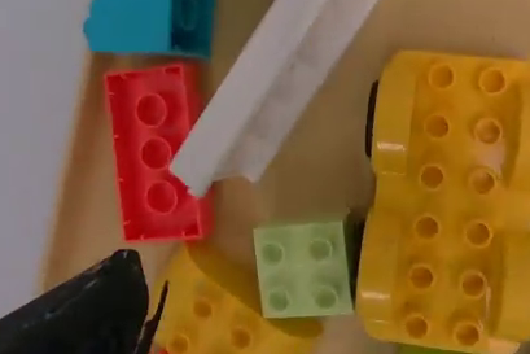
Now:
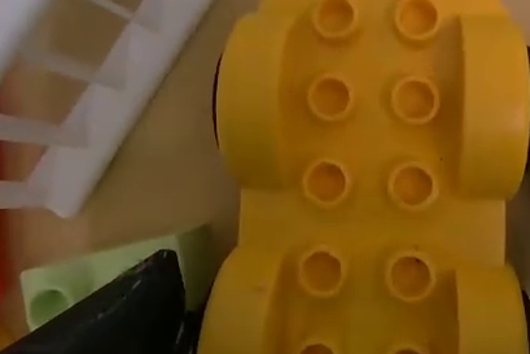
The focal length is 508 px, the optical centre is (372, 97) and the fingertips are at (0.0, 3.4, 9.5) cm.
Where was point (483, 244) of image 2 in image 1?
[521, 218]
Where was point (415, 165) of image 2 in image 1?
[485, 170]
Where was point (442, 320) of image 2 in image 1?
[494, 260]
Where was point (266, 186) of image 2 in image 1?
[397, 177]
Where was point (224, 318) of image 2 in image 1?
[371, 251]
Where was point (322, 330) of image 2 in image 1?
[425, 259]
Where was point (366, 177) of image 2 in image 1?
[455, 175]
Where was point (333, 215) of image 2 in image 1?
[435, 196]
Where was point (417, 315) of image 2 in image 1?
[480, 256]
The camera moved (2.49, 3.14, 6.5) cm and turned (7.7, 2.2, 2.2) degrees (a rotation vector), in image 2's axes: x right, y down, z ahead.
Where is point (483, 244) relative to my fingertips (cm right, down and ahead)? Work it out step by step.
In image 1: (521, 218)
Lens distortion: small
Corrected for the turn = (521, 218) rotated by (-7.7, -2.2, -2.2) degrees = (512, 285)
Disparity in y = 285 - 244 = 41 px
Pixels from centre = 285 - 97 = 188 px
Depth = (focal length × move down - pixels from centre × move ahead) / disparity = (508 × 3.14 - 188 × 6.5) / 41 = (1595.12 - 1222) / 41 = 373.12 / 41 = 9.1 cm
Right of the camera = (x - centre x) × depth / focal length = (483 - 372) × 9.1 / 508 = 2.0 cm
Down from the camera = (y - centre y) × depth / focal length = (244 - 97) × 9.1 / 508 = 2.6 cm
From the fingertips = (right, down, depth) - fingertips = (2.0, 2.6, 9.1) - (0.0, 3.4, 9.5) = (2.0, -0.8, -0.4) cm
Between the fingers? maybe
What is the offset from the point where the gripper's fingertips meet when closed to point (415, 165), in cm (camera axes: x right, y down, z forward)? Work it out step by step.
In image 1: (485, 170)
Lens distortion: small
Corrected for the turn = (485, 170) rotated by (-7.7, -2.2, -2.2) degrees = (472, 236)
Disparity in y = 236 - 165 = 71 px
Pixels from centre = 236 - 97 = 139 px
Depth = (focal length × move down - pixels from centre × move ahead) / disparity = (508 × 3.14 - 139 × 6.5) / 71 = (1595.12 - 903.5) / 71 = 691.62 / 71 = 9.7 cm
Right of the camera = (x - centre x) × depth / focal length = (415 - 372) × 9.7 / 508 = 0.8 cm
Down from the camera = (y - centre y) × depth / focal length = (165 - 97) × 9.7 / 508 = 1.3 cm
From the fingertips = (right, down, depth) - fingertips = (0.8, 1.3, 9.7) - (0.0, 3.4, 9.5) = (0.8, -2.1, 0.2) cm
Between the fingers? maybe
